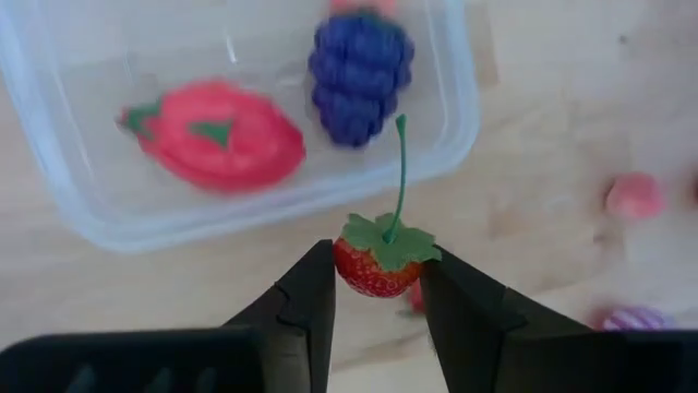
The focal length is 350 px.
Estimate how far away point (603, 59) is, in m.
0.225
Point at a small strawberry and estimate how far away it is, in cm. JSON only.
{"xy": [382, 250], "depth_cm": 9.1}
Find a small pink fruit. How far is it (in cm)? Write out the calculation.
Position in the image: (634, 200)
Endpoints: (635, 173), (635, 218)
Size in the image = 218 - 173 = 45 px
Actual size: about 3.0 cm
Distance = focal length * actual size / size in the image = 350 * 3.0 / 45 = 23.3 cm
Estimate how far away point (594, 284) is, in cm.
24.3
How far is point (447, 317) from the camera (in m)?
0.083
